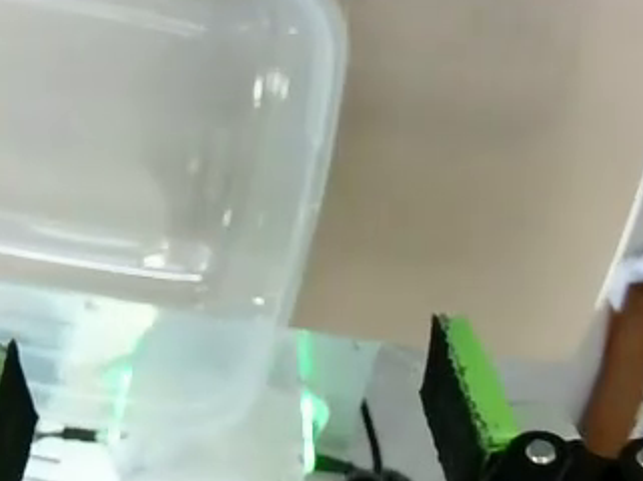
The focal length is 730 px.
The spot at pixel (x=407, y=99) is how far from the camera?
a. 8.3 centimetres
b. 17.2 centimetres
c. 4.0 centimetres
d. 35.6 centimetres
d.
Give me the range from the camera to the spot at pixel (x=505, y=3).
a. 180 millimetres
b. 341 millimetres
b.
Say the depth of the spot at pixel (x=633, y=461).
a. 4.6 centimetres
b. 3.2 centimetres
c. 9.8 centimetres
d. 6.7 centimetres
c.
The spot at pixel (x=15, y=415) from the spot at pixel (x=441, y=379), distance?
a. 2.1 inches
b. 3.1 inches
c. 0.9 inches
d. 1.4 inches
b.
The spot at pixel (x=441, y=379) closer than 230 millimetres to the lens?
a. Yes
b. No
a.
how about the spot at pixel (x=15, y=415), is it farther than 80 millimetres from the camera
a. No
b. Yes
b.
